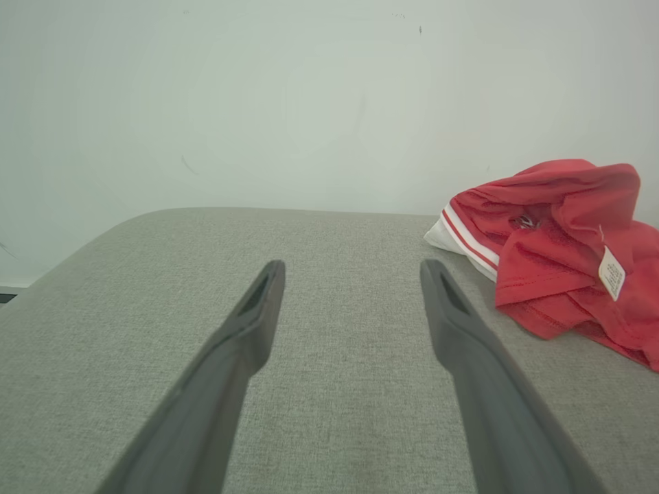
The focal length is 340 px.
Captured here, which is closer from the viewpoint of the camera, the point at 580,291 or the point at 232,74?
the point at 580,291

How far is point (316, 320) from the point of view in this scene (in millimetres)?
268

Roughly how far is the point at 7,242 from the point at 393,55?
0.873 m

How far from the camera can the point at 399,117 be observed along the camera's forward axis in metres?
0.568

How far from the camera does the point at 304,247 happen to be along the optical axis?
37.4 cm

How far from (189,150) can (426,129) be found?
0.423 m

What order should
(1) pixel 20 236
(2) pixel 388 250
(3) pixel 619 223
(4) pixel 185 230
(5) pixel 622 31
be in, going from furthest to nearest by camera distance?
(1) pixel 20 236
(5) pixel 622 31
(4) pixel 185 230
(2) pixel 388 250
(3) pixel 619 223

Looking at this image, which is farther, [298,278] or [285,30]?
[285,30]

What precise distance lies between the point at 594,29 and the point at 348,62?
15.37 inches

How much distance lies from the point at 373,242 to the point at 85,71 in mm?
577

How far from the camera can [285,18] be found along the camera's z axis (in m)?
0.521

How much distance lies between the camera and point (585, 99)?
0.533m

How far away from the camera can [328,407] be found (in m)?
0.206

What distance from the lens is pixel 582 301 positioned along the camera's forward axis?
0.235 metres

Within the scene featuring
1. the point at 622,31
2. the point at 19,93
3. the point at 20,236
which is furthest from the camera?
the point at 20,236

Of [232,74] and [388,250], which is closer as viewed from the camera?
[388,250]

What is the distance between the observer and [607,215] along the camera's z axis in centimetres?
22.9

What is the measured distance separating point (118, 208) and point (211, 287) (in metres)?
0.493

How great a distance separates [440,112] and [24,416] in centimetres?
62.1

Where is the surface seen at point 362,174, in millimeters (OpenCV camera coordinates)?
(62, -134, 615)

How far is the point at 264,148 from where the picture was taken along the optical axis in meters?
0.607

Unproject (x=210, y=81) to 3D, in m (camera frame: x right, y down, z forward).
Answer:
(-0.196, -0.275, 0.567)

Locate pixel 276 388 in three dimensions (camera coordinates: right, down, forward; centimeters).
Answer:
(-3.5, 9.4, 21.7)
